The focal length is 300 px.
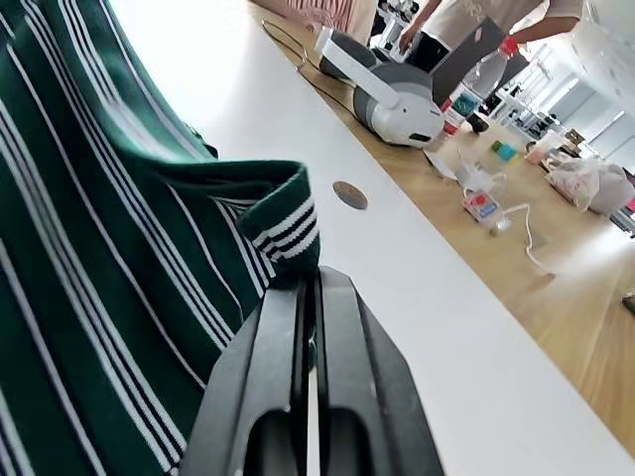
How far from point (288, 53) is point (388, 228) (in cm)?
47.0

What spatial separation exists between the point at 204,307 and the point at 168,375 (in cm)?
3.5

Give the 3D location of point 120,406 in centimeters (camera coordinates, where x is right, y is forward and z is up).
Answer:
(-8.0, 12.3, -6.2)

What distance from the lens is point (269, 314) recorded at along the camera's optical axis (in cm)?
7.2

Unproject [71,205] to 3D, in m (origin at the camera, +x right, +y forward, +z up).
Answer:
(-0.132, 0.163, 0.027)

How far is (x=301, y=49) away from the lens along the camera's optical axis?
66.5cm

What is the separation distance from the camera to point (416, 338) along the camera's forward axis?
0.248 meters

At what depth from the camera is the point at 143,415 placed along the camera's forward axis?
12.4 cm

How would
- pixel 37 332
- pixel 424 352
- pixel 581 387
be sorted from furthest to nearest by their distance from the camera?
pixel 581 387 → pixel 424 352 → pixel 37 332

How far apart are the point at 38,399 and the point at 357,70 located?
564mm

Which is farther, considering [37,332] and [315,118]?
[315,118]

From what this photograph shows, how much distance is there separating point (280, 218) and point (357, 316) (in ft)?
0.106

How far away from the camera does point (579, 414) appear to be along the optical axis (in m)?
0.290

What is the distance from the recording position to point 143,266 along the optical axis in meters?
0.159

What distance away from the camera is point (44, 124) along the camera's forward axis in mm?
185

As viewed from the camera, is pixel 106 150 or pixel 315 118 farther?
pixel 315 118

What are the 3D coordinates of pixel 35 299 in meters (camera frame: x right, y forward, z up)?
(-0.122, 0.131, -0.019)

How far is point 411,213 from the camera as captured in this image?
0.400m

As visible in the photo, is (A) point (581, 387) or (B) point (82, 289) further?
(A) point (581, 387)

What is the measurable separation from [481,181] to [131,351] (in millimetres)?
663

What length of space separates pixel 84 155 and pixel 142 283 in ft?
0.324

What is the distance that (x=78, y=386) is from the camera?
123 millimetres

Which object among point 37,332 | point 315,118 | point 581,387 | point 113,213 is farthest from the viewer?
point 315,118
